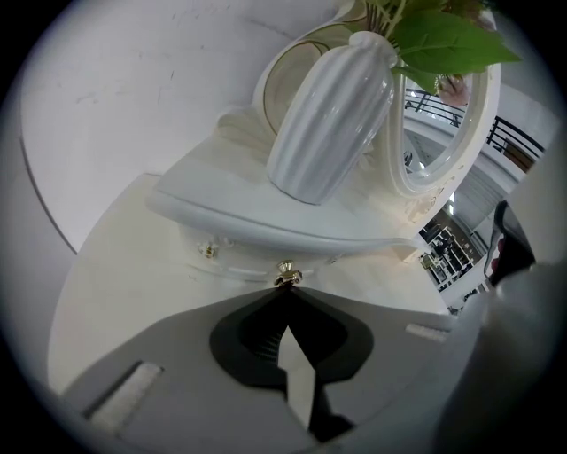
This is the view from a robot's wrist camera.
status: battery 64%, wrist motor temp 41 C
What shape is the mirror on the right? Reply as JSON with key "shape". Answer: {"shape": "oval"}
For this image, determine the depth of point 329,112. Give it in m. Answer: About 0.059 m
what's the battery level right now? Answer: The battery is at 64%.
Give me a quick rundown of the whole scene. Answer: A wide-angle wrist view shows a gripper close to a gold-colored knob on a cream piece of furniture. A white ribbed vase with greenery stands on top, next to a mirror in a white frame. The mirror and the right side show a large indoor space with dark railings.
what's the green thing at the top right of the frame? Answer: A plant leaf
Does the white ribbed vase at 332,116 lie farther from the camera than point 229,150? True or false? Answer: False
